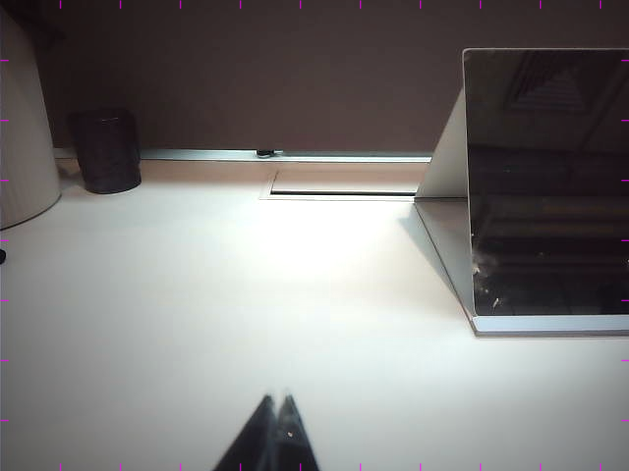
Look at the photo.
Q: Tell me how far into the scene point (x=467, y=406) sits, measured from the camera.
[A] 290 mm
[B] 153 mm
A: A
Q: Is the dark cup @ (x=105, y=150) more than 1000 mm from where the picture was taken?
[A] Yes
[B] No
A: B
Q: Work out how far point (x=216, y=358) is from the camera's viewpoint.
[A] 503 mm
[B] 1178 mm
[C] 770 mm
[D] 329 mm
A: D
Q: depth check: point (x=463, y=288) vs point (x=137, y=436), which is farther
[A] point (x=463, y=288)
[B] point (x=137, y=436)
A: A
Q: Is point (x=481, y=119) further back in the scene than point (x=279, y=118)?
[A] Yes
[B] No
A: B
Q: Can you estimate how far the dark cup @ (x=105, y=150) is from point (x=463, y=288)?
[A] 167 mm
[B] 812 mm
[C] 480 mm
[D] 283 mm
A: C
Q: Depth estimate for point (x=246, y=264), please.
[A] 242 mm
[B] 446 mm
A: B
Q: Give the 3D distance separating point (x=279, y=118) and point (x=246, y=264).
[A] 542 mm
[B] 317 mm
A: B
